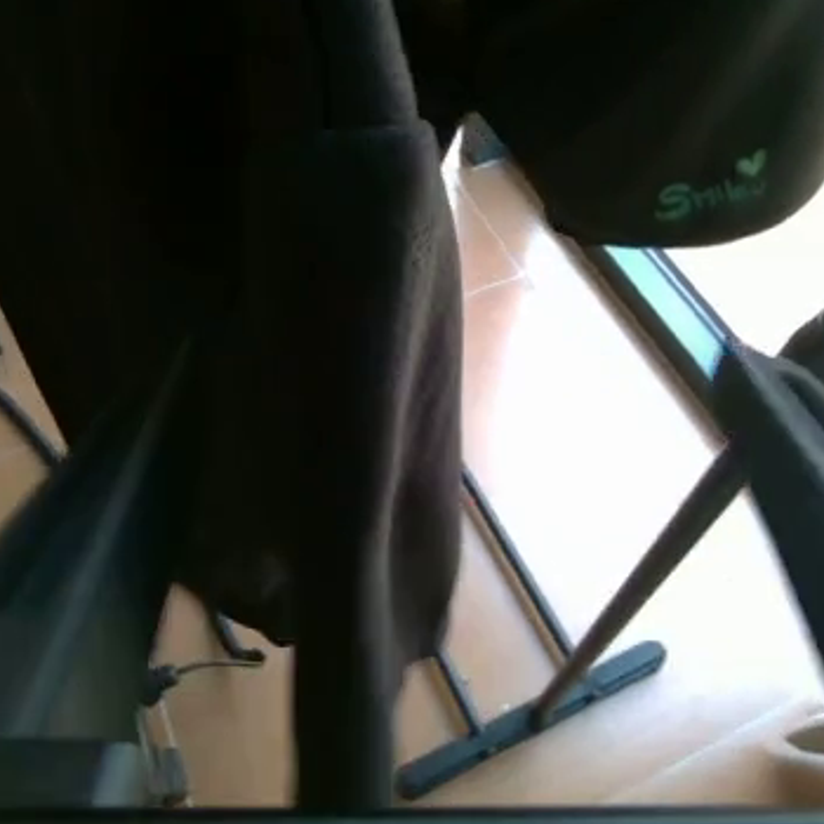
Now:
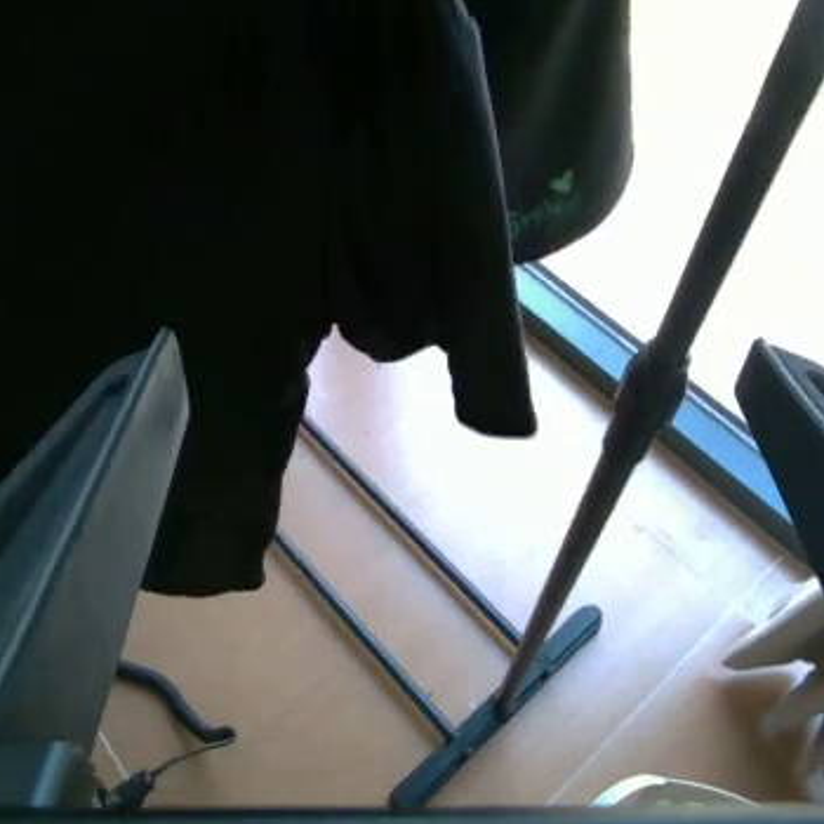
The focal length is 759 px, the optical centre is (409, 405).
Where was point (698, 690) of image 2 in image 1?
[753, 762]
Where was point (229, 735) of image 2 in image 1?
[258, 659]
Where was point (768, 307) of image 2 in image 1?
out of view
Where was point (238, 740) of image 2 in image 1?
[266, 666]
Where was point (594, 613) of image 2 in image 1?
[657, 650]
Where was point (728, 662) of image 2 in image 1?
[791, 739]
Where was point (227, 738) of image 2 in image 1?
[255, 660]
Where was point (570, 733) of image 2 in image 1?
[601, 764]
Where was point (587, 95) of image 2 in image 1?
[806, 65]
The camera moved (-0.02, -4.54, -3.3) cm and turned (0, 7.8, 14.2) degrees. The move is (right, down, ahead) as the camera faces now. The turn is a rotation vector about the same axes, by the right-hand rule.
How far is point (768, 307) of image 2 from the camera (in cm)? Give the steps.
Same point in image 1: out of view, so can't triangulate
Estimated depth ≈ 122.9 cm
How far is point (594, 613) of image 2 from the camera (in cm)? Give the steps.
Same point in image 1: (657, 650)
Lens distortion: small
Corrected for the turn = (657, 650) rotated by (0, -7.8, -14.2) degrees = (598, 587)
Disparity in y = 587 - 613 = -26 px
Pixels from centre = 587 - 405 = 182 px
Depth = (focal length * move down - pixels from centre * move ahead) / disparity = (759 * (-4.54) - 182 * (-3.3)) / (-26) = (-3445.86 - (-600.6)) / (-26) = -2845.26 / (-26) = 109.4 cm
